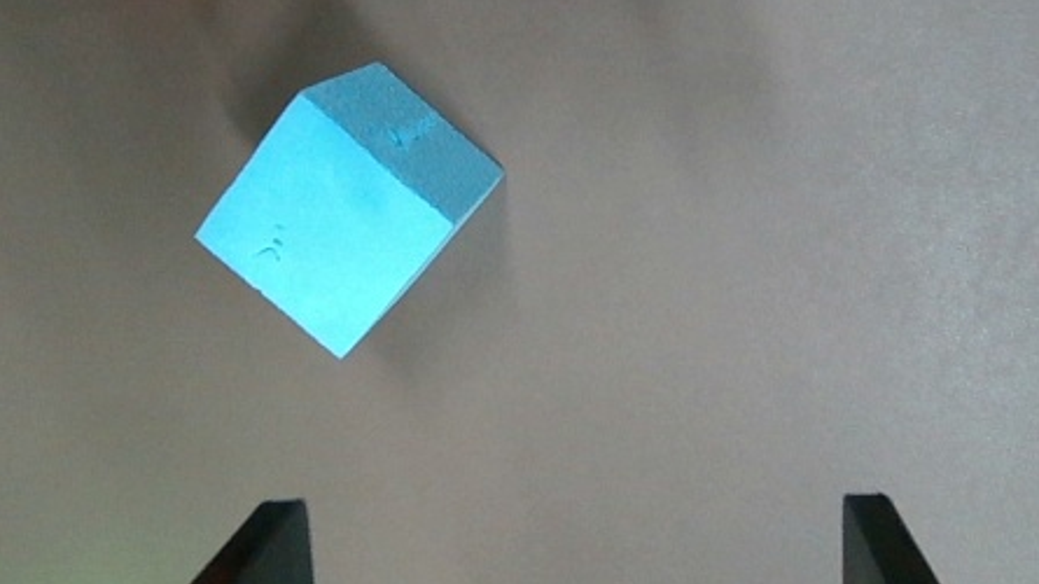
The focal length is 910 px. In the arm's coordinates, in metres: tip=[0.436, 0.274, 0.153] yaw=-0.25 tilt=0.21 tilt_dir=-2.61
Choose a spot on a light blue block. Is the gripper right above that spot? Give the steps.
Light blue block: at (349, 209)
Spot straight below the gripper: (667, 236)
Offset right in the picture ~ -0.085 m
Offset up in the picture ~ 0.026 m
Picture right, in the arm's axes = (cos(yaw), sin(yaw)) = (cos(-0.25), sin(-0.25)) = (0.969, -0.247)
Picture up, in the arm's axes = (-sin(yaw), cos(yaw)) = (0.247, 0.969)
Move = offset right * picture right + offset up * picture up = -0.085 * (0.969, -0.247) + 0.026 * (0.247, 0.969) = (-0.076, 0.046) m
Goal = tip + move = (0.436, 0.274) + (-0.076, 0.046) = (0.360, 0.320) m
Length of the move = sqrt((-0.076)**2 + 0.046**2) = 0.089 m
Lined up (within 0.02 m)? 0.089 >= 0.02, so no
